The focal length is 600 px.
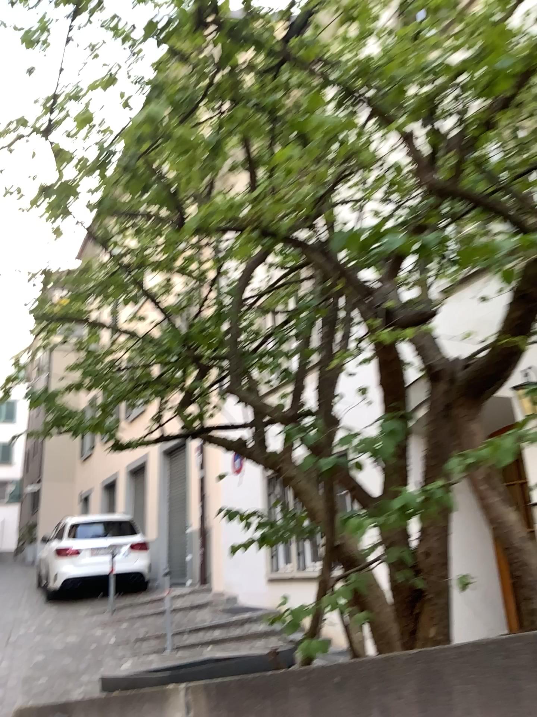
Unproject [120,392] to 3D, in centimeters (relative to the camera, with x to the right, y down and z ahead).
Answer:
(-63, 15, 252)

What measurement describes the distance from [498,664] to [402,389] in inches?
33.2

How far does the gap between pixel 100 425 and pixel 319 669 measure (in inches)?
63.1

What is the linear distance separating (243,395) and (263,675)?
3.30 feet

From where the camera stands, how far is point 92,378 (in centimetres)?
248

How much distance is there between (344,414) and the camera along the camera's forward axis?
3.01 meters

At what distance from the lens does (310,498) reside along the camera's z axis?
2268 mm

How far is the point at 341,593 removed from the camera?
6.64 feet

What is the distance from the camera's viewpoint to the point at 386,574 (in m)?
1.86

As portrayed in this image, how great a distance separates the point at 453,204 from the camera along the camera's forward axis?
1875 mm

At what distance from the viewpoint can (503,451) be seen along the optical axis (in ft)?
3.36

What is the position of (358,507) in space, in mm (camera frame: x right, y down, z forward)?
(292, 496, 1977)

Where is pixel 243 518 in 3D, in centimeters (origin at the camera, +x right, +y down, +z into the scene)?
(-10, 64, 238)

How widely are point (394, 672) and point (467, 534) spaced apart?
1.82 ft

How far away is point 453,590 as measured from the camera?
1.58 metres

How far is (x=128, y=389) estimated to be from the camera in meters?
2.54
